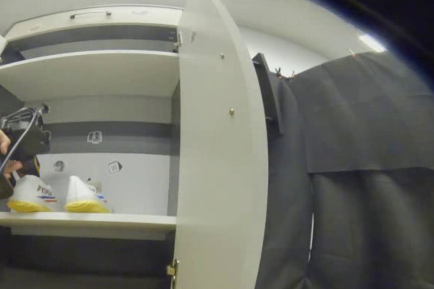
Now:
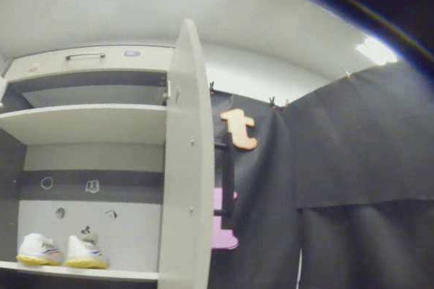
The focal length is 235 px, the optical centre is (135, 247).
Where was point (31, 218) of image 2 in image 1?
hidden
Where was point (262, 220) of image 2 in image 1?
[273, 183]
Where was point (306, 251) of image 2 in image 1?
[318, 218]
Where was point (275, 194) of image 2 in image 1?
[285, 158]
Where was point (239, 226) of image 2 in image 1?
hidden
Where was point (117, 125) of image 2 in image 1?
[123, 73]
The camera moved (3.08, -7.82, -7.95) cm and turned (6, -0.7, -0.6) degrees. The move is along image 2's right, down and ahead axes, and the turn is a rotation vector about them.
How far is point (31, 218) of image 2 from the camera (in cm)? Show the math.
In image 1: hidden, so can't triangulate
Estimated depth ≈ 76.0 cm
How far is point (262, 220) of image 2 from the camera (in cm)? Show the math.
In image 1: (273, 183)
Lens distortion: too large to triangulate
Estimated depth ≈ 95.7 cm
